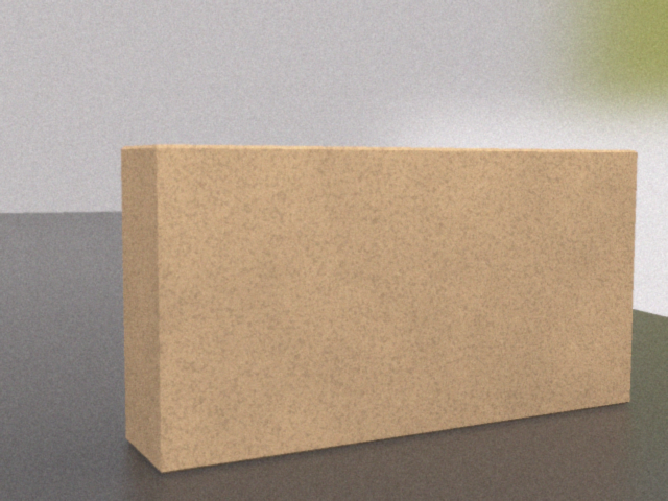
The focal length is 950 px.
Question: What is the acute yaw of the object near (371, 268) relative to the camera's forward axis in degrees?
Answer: 63

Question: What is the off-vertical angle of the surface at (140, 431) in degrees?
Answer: 0

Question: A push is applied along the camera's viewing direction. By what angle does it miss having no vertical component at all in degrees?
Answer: 5

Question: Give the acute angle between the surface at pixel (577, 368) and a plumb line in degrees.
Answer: 0

